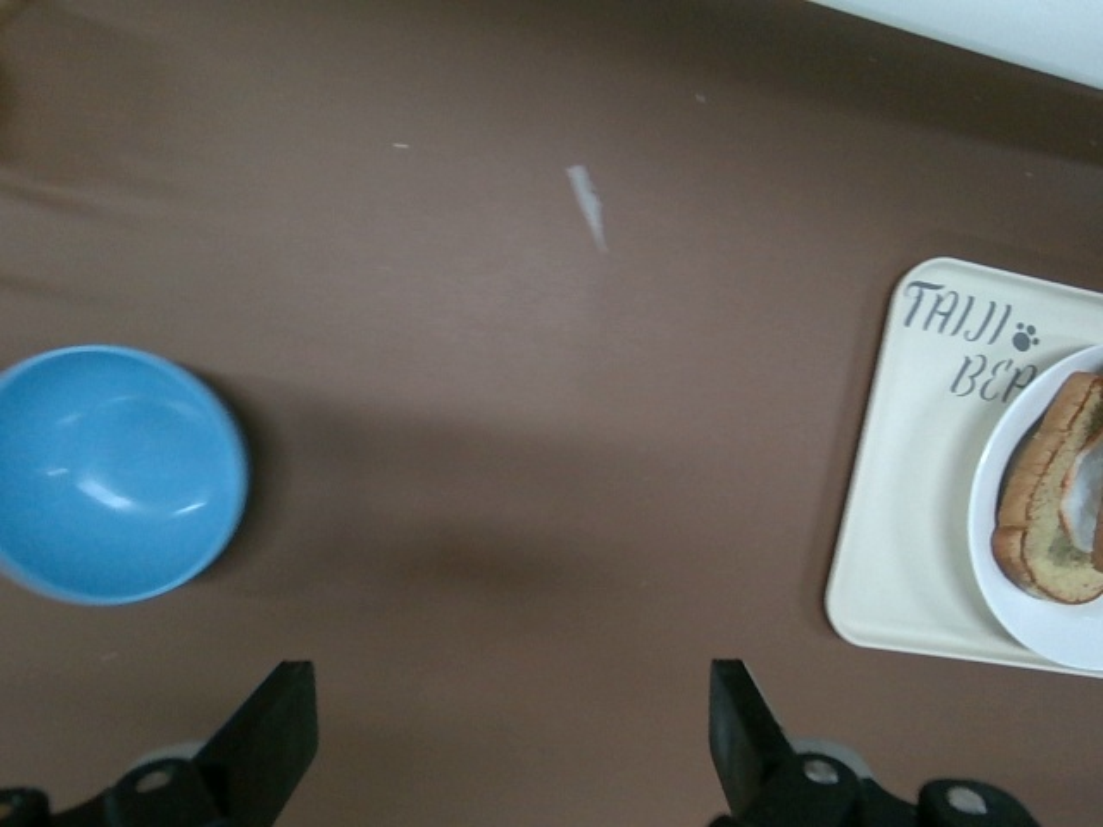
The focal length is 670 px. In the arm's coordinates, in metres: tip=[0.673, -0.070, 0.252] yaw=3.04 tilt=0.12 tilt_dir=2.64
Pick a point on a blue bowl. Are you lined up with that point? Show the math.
Blue bowl: at (114, 474)
Going straight down, the gripper lands at: (493, 466)
Gap right in the image ~ -0.214 m
Gap up in the image ~ 0.007 m
Image right, in the arm's axes = (cos(yaw), sin(yaw)) = (cos(3.04), sin(3.04)) = (-0.995, 0.101)
Image up, in the arm's axes = (-sin(yaw), cos(yaw)) = (-0.101, -0.995)
Move = gap right * image right + gap up * image up = -0.214 * (-0.995, 0.101) + 0.007 * (-0.101, -0.995) = (0.212, -0.029) m
Goal = tip + move = (0.673, -0.070) + (0.212, -0.029) = (0.885, -0.099) m
Length of the move = sqrt(0.212**2 + (-0.029)**2) = 0.214 m
Lined up (within 0.02 m)? 0.214 >= 0.02, so no
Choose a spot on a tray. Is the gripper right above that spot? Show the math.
Tray: at (912, 517)
Going straight down, the gripper lands at: (493, 466)
Gap right in the image ~ 0.284 m
Gap up in the image ~ -0.048 m
Image right, in the arm's axes = (cos(yaw), sin(yaw)) = (cos(3.04), sin(3.04)) = (-0.995, 0.101)
Image up, in the arm's axes = (-sin(yaw), cos(yaw)) = (-0.101, -0.995)
Move = gap right * image right + gap up * image up = 0.284 * (-0.995, 0.101) + (-0.048) * (-0.101, -0.995) = (-0.278, 0.076) m
Goal = tip + move = (0.673, -0.070) + (-0.278, 0.076) = (0.395, 0.006) m
Length of the move = sqrt((-0.278)**2 + 0.076**2) = 0.288 m
Lined up (within 0.02 m)? 0.288 >= 0.02, so no
